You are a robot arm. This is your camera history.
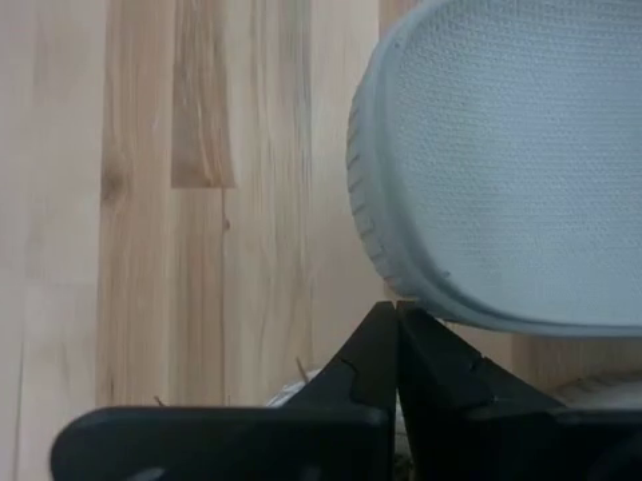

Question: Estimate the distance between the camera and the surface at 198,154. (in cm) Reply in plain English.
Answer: The surface at 198,154 is at a depth of 28.2 cm.

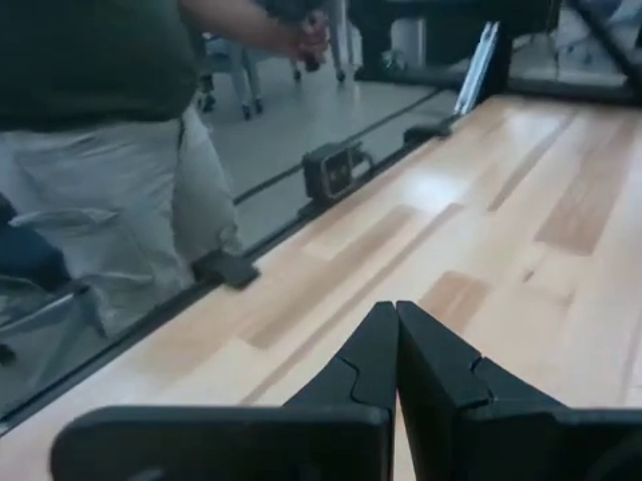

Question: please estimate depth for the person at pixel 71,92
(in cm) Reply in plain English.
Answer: The camera's distance to the person at pixel 71,92 comes out to 66.6 cm.

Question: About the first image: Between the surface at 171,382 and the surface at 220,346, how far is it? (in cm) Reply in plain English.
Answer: Straight-line distance, the surface at 220,346 to the surface at 171,382: 3.6 cm.

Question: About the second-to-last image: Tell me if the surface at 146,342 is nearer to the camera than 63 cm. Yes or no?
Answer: yes

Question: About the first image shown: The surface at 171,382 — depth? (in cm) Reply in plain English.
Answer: From where the picture was taken, the surface at 171,382 is about 27.0 cm away.

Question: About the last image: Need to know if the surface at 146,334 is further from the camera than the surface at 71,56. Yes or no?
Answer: no

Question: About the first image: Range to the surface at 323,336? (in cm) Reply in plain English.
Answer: The camera is separated from the surface at 323,336 by 27.0 cm.

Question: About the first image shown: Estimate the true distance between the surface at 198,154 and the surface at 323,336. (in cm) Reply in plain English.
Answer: The vector from the surface at 198,154 to the surface at 323,336 has a length of 13.9 cm.

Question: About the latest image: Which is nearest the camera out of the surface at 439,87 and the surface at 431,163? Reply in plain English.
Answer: Weighing the surface at 439,87 against the surface at 431,163 for camera distance, the nearer is the surface at 431,163.

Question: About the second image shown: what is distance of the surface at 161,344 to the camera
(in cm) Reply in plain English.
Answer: The surface at 161,344 appears at a camera distance of 30.3 cm.

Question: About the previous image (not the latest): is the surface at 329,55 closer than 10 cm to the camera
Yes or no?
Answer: no

